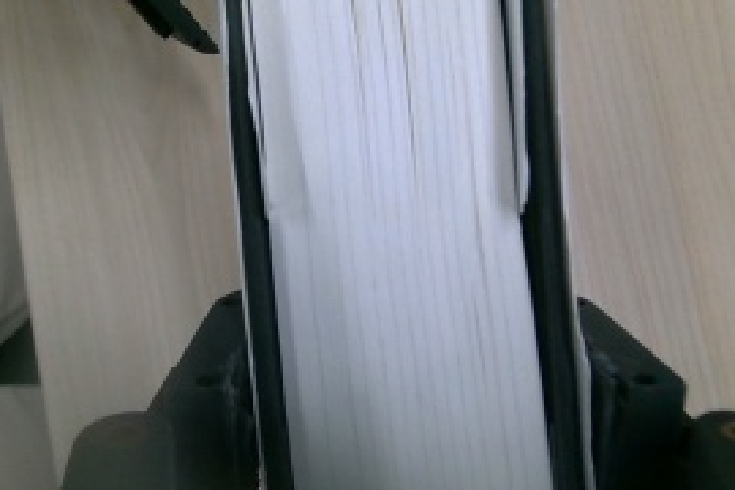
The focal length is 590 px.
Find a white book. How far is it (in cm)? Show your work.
Pixel: (382, 80)
Edges: (276, 300), (525, 277)
Apparent size = √((525 − 276)² + (300 − 277)²) = 250 px
Real size ≈ 3.3 cm
Distance from the camera = focal length × real size ÷ apparent size = 590 × 3.3 ÷ 250 = 7.8 cm
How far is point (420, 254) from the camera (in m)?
0.077
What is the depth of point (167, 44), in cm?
29.6
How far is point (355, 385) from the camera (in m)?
0.077
